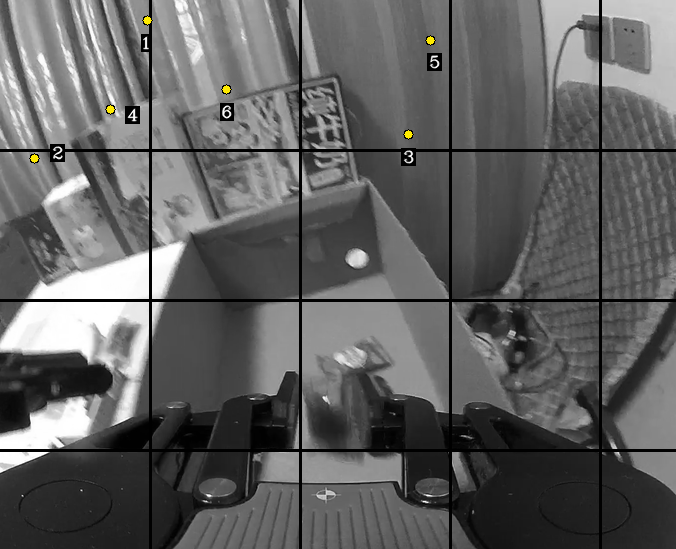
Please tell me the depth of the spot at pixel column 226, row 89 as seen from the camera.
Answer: 130.8 cm
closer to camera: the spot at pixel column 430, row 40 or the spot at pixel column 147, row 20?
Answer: The spot at pixel column 430, row 40
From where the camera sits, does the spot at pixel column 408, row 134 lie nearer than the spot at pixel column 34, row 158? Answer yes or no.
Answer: Yes
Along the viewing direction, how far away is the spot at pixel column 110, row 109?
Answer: 123.4 cm
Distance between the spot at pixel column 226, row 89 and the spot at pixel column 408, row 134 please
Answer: 95.5 cm
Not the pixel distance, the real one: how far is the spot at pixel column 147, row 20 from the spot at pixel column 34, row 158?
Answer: 82.7 cm
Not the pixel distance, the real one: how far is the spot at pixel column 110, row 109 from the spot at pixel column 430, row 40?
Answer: 132.3 cm
